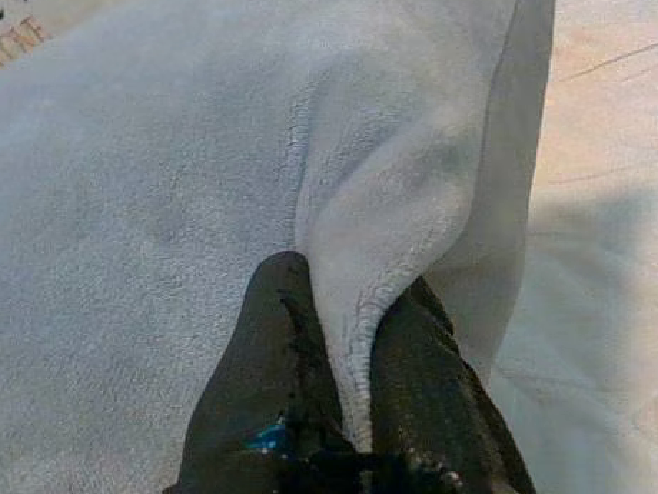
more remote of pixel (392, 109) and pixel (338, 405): Pixel (392, 109).
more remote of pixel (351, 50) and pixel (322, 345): Pixel (351, 50).
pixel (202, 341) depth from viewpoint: 0.10 m.
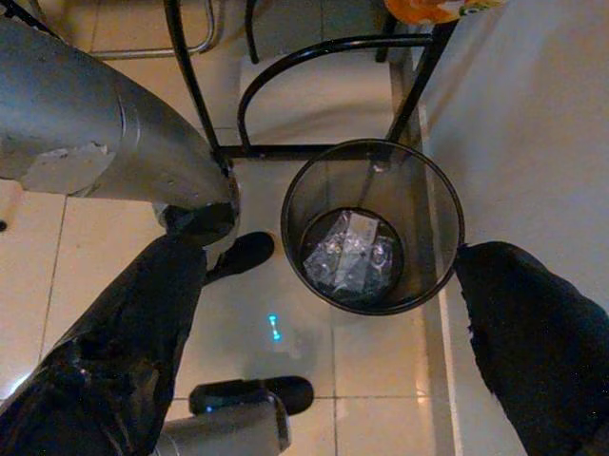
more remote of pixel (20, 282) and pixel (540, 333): Pixel (20, 282).
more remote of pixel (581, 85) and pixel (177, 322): Pixel (581, 85).
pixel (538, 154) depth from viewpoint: 0.41 m.
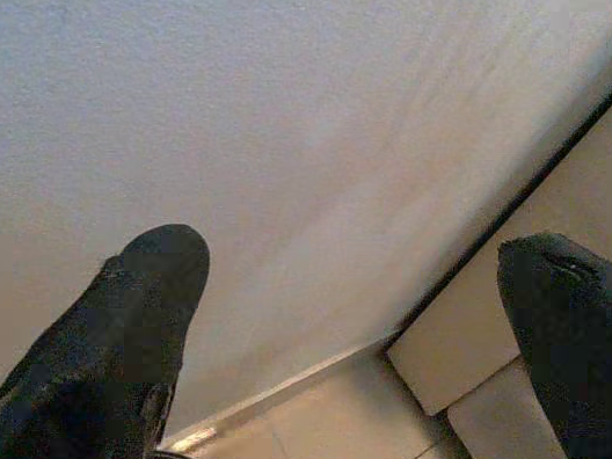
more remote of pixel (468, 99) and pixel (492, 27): Pixel (468, 99).
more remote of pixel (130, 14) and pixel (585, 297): Pixel (130, 14).
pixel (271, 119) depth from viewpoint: 0.24 m.
